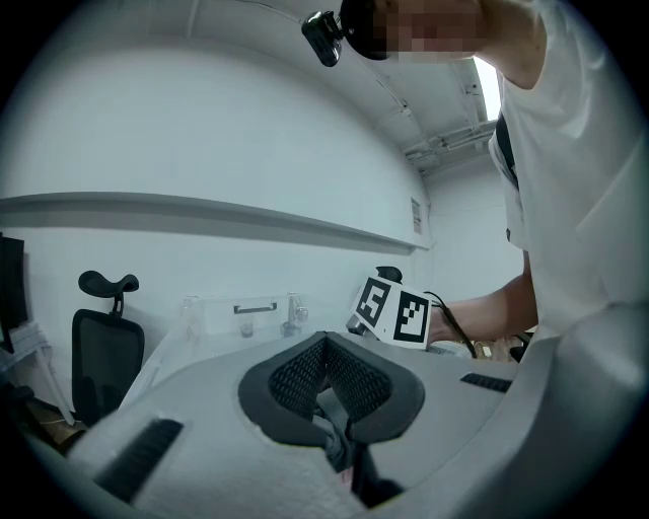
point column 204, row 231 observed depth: 72.7 centimeters
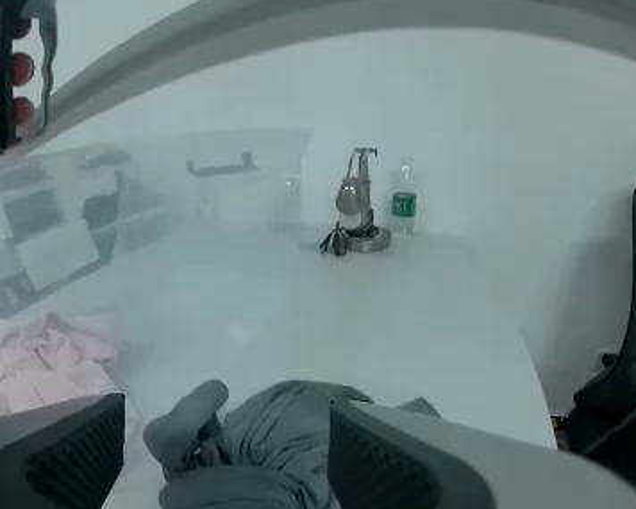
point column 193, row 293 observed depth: 51.3 centimeters
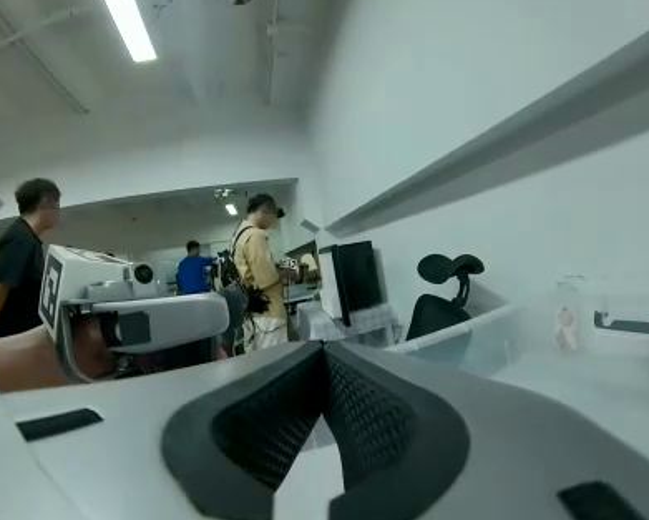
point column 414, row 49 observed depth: 80.0 centimeters
